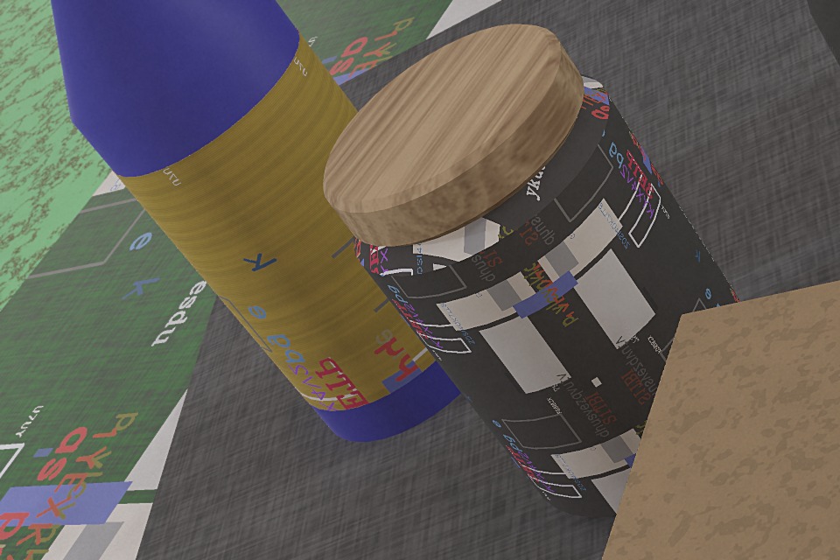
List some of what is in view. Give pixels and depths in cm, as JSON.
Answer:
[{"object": "jar", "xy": [526, 250], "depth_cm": 39.3}]

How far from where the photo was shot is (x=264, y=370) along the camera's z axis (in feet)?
2.02

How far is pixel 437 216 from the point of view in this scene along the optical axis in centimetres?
39.0

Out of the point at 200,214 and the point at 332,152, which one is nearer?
the point at 332,152

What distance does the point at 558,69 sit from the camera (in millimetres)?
396

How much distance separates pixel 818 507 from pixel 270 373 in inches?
12.61

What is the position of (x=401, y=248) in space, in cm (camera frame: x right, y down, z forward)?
(-0.4, -0.8, 40.4)

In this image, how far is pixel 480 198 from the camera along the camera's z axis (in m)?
0.39

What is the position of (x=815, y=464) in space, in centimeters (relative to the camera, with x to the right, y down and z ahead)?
(7.6, 3.5, 32.9)

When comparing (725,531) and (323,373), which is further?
(323,373)

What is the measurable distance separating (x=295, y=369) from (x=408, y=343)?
0.04m

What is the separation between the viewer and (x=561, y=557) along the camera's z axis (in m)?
0.45

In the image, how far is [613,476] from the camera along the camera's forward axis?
42.9cm

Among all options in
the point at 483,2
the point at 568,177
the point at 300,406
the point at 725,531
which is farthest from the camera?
the point at 483,2

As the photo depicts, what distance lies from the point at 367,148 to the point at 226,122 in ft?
0.24

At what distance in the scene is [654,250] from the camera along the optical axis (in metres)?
0.41

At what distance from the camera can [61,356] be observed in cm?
73.4

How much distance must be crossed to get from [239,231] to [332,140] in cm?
3.8
